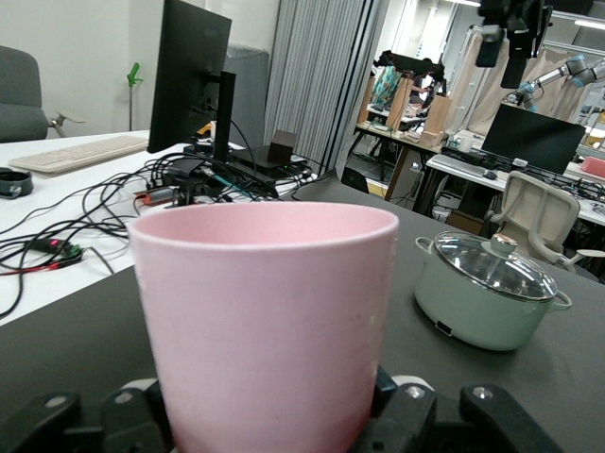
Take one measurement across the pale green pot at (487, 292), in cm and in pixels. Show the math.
Real size ≈ 21.8 cm
Edge pixels: (433, 322), (517, 253)
Apparent size = sqrt((517 - 433)^2 + (322 - 253)^2) = 109 px
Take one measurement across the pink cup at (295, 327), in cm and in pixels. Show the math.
Real size ≈ 5.8 cm
Edge pixels: (146, 327), (383, 327)
Apparent size = 383 - 146 = 237 px
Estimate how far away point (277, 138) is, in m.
1.322
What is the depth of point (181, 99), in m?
0.868
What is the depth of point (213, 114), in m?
1.126
